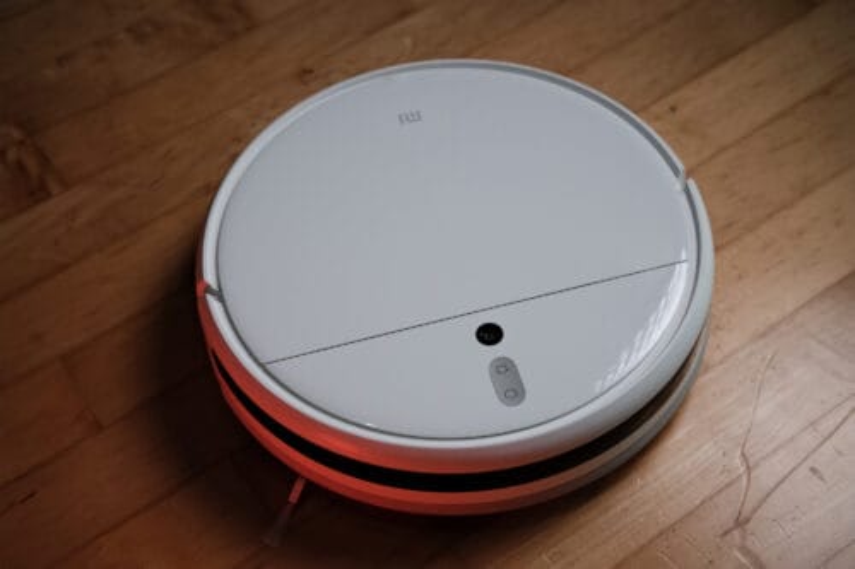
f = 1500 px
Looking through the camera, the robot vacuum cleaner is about 40.6 in away.
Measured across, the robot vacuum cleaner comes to 13.8 in.
